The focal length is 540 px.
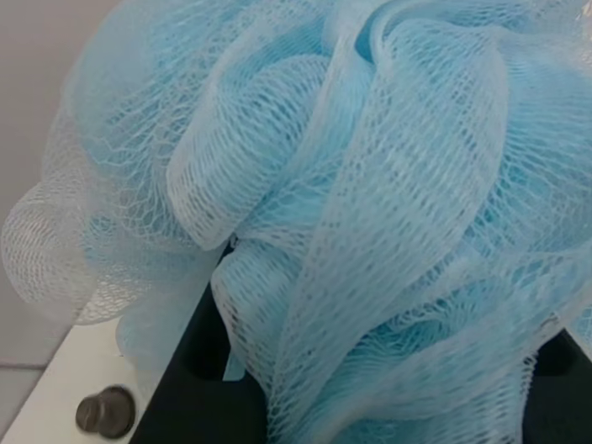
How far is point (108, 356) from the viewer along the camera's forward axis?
0.391m

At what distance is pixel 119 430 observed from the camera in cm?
36.4

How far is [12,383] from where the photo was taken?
404 millimetres

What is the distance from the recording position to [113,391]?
373 mm
